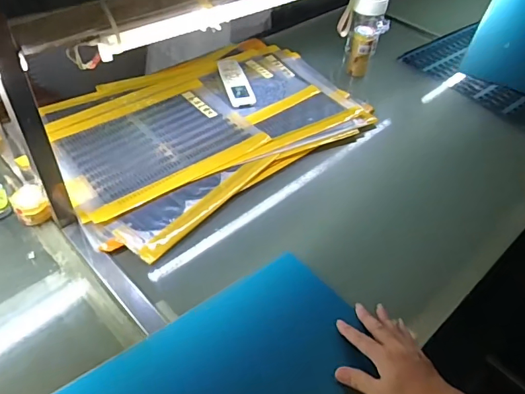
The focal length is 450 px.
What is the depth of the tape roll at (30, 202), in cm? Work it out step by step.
Edges: (22, 185), (41, 223)
True size ≈ 6.8 cm
Apparent size = √((41 − 22)² + (223 − 185)²) = 42 px
Depth = focal length × true size ÷ apparent size = 450 × 6.8 ÷ 42 = 72.9 cm
